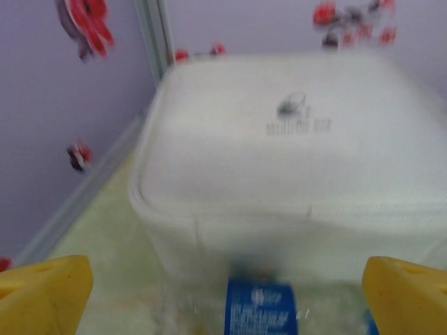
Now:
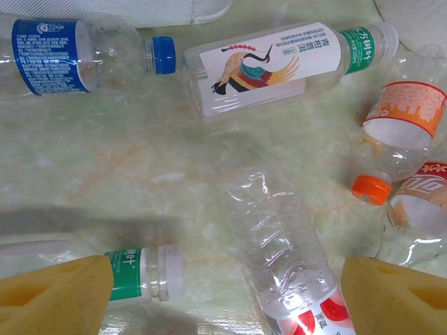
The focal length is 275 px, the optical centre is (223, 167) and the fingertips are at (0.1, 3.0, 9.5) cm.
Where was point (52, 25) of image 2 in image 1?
[268, 291]
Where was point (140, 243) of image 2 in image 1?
out of view
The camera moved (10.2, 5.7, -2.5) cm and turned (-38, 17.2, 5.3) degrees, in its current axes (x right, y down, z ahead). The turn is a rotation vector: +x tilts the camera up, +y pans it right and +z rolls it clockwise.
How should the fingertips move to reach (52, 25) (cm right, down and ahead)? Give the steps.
In image 1: (268, 291)
Lens distortion: small
Without the rotation = (268, 291) rotated by (38, -17.2, -5.3) degrees = (184, 98)
Shift in x = 184 − 52 = 132 px
Pixels from centre = 184 − 223 = -39 px
Depth = (focal length × move right − pixels from centre × move ahead) / shift = (275 × 10.2 − (-39) × (-2.5)) / 132 = (2805 − 97.5) / 132 = 2707.5 / 132 = 20.5 cm
Right of the camera ≈ -12.9 cm
Down from the camera ≈ -10.7 cm
Offset = (right, down, depth) − fingertips = (-12.9, -10.7, 20.5) − (0.1, 3.0, 9.5) = (-13.0, -13.7, 11.0) cm
Between the fingers? no
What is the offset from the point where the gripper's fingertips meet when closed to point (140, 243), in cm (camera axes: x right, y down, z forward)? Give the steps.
In image 1: out of view, so can't triangulate
Depth ≈ 24.2 cm
Right of the camera = (x − centre x) × depth / focal length = (140 − 223) × 24.2 / 275 = -7.3 cm
Down from the camera = (y − centre y) × depth / focal length = (243 − 167) × 24.2 / 275 = 6.7 cm
Offset = (right, down, depth) − fingertips = (-7.3, 6.7, 24.2) − (0.1, 3.0, 9.5) = (-7.4, 3.7, 14.7) cm
Between the fingers? no
